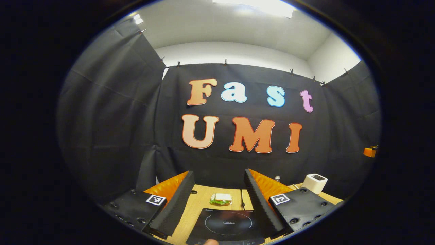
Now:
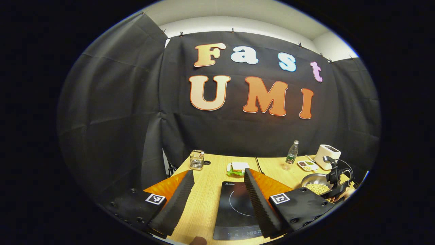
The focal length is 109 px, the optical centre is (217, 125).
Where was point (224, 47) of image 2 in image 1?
[216, 83]
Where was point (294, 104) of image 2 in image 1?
[281, 140]
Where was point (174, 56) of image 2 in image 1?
[170, 90]
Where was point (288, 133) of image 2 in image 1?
[274, 168]
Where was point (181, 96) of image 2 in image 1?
[174, 131]
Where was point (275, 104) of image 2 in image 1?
[261, 143]
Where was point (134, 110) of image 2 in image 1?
[131, 141]
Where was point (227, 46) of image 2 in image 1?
[218, 82]
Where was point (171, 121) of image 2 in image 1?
[164, 153]
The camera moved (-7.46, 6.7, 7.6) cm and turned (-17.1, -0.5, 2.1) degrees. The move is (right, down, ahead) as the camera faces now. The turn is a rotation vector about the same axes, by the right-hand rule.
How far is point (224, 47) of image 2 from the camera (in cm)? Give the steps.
In image 1: (216, 83)
Lens distortion: too large to triangulate
Depth by eye ≈ 61.2 cm
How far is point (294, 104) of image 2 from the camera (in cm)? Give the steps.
In image 1: (281, 140)
Lens distortion: too large to triangulate
Depth by eye ≈ 65.6 cm
